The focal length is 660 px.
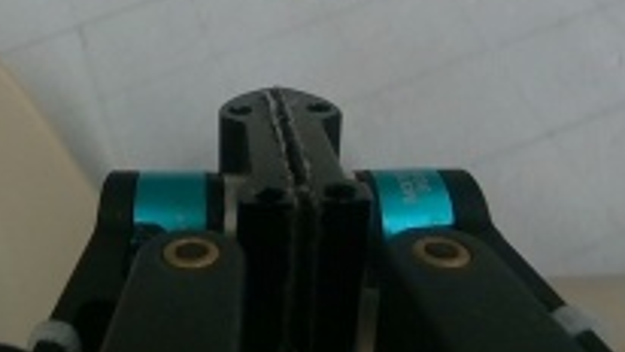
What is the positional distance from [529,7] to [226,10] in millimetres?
58

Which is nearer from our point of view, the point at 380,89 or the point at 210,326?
the point at 210,326

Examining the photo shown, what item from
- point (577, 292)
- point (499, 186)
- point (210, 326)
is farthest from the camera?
point (499, 186)

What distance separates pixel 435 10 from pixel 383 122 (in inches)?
1.08

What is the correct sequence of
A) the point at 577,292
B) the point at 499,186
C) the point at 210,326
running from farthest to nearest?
the point at 499,186 > the point at 577,292 > the point at 210,326

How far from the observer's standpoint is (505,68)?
0.125 metres

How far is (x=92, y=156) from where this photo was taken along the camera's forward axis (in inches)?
4.20

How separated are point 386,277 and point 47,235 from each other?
5.1 centimetres

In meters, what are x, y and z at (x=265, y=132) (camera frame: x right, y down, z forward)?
(-0.006, -0.006, 0.088)

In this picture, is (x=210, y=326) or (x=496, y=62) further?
(x=496, y=62)

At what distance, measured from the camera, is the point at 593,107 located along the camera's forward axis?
0.400 feet

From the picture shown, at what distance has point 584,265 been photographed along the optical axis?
109mm

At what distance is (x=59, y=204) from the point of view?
9.5cm

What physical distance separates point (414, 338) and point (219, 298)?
0.062ft

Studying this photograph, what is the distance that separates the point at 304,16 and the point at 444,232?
0.225ft

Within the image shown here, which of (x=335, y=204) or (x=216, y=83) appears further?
(x=216, y=83)

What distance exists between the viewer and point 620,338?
90 millimetres

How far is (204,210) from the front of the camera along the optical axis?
81 millimetres

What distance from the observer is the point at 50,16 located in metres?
0.130

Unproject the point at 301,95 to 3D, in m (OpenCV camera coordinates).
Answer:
(-0.002, -0.012, 0.096)

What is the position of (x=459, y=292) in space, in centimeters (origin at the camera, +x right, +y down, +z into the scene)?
(1.4, 1.1, 6.7)

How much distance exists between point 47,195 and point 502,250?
0.063 metres

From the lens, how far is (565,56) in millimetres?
127
